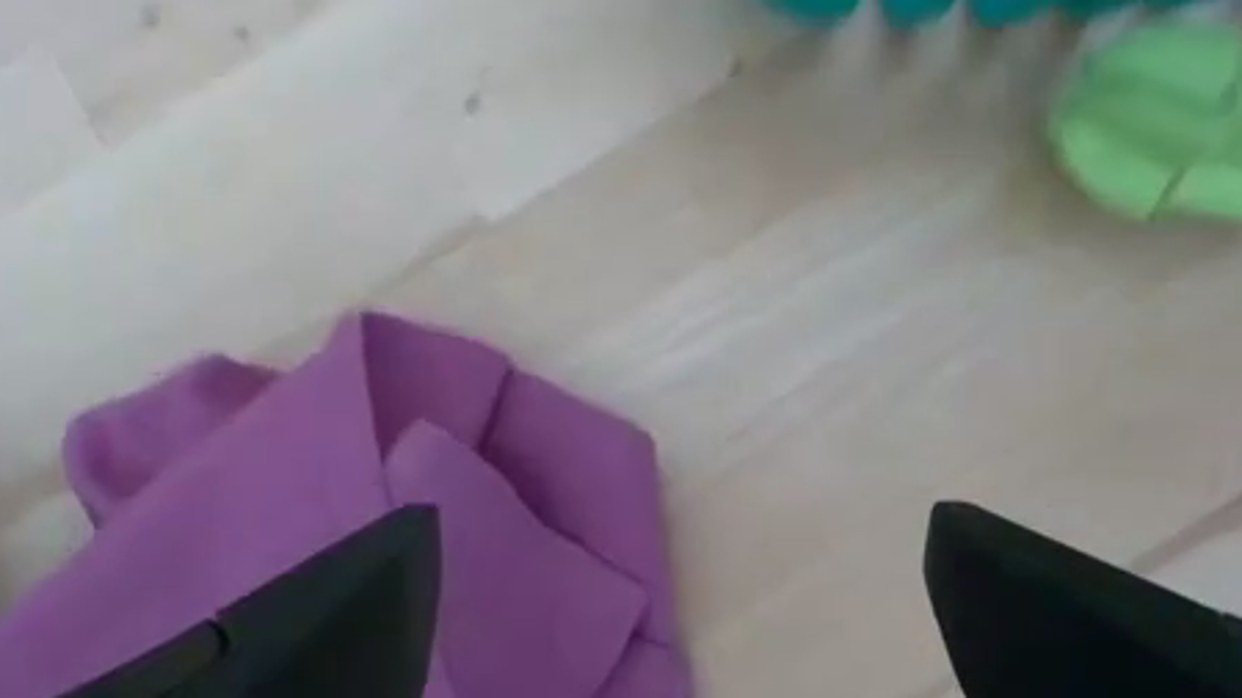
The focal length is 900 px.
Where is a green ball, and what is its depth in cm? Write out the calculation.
Location: (1188, 128)
Edges: (1192, 23), (1192, 216)
Apparent span = 216 − 23 = 193 px
Actual span ≈ 4.9 cm
Depth = focal length × actual span ÷ apparent span = 900 × 4.9 ÷ 193 = 22.8 cm
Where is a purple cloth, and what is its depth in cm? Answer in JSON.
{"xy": [235, 464], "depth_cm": 21.4}
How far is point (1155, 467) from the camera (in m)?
0.259
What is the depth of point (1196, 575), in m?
0.255
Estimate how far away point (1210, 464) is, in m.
0.257
